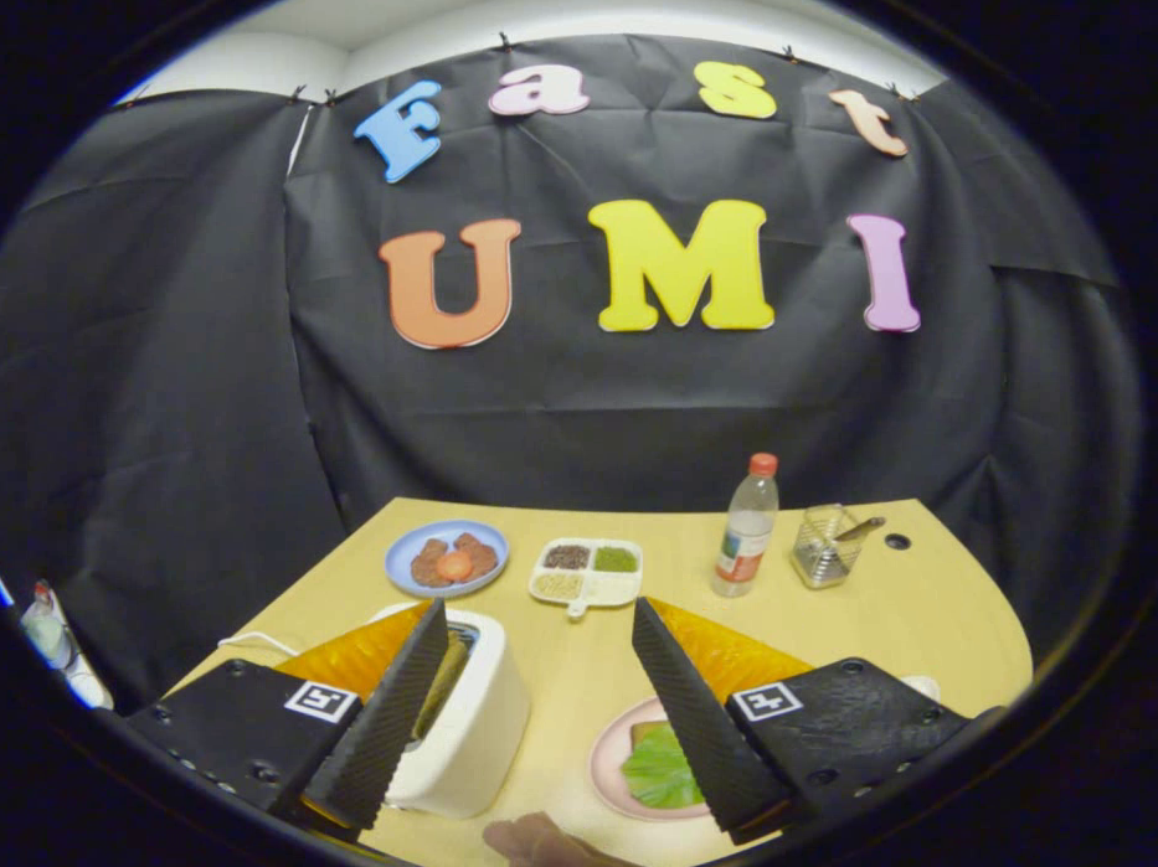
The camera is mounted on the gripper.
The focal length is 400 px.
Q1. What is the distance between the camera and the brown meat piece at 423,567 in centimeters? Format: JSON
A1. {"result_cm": 56.8}

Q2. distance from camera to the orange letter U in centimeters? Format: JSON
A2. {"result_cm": 80.3}

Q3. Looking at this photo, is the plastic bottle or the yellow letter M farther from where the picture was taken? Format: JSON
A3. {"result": "yellow letter M"}

